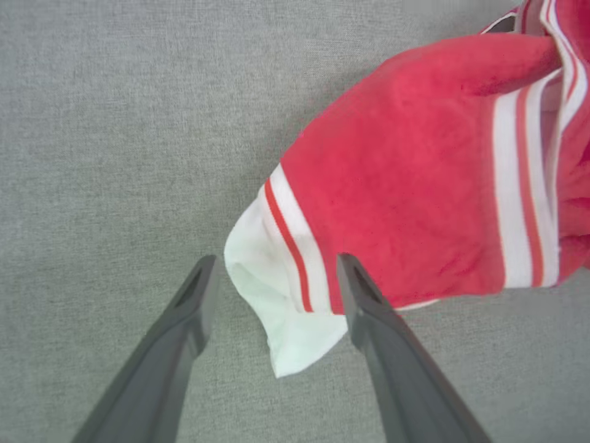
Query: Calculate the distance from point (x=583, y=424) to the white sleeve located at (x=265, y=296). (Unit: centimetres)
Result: 25.4
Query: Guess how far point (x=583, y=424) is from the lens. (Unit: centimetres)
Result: 21.1
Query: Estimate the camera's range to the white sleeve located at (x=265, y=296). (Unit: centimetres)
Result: 15.2
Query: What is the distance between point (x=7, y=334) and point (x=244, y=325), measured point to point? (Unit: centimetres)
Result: 11.5
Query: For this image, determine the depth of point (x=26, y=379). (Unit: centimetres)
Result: 13.5
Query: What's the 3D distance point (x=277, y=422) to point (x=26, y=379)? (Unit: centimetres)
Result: 12.7
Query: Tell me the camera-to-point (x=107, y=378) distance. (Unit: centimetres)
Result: 14.3
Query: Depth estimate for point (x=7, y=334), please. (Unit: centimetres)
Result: 13.6
